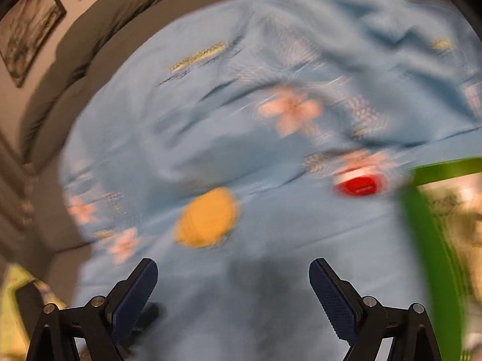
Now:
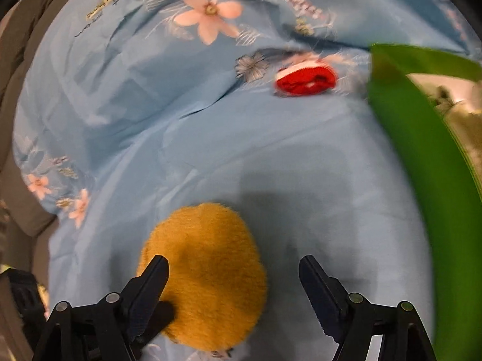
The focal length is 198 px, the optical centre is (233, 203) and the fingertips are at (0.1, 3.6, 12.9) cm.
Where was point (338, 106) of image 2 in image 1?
[381, 207]
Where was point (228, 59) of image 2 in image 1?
[301, 151]
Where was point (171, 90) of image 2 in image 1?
[246, 167]
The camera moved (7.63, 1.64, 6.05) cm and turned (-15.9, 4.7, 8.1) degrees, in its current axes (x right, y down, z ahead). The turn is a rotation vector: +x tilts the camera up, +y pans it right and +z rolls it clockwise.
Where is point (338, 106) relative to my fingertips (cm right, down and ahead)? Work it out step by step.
In image 1: (381, 207)
Lens distortion: too large to triangulate
Estimated depth ≈ 16.4 cm
Right of the camera ≈ 10.7 cm
Down from the camera ≈ -10.0 cm
From the fingertips = (right, down, depth) - fingertips = (10.7, -10.0, 16.4) - (0.1, 3.6, 12.9) = (10.6, -13.6, 3.5) cm
Is that point where the fingertips would close? no
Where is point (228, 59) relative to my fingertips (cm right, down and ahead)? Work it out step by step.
In image 1: (301, 151)
Lens distortion: too large to triangulate
Estimated depth ≈ 21.5 cm
Right of the camera ≈ -0.7 cm
Down from the camera ≈ -19.6 cm
From the fingertips = (right, down, depth) - fingertips = (-0.7, -19.6, 21.5) - (0.1, 3.6, 12.9) = (-0.8, -23.2, 8.6) cm
Is that point where the fingertips would close? no
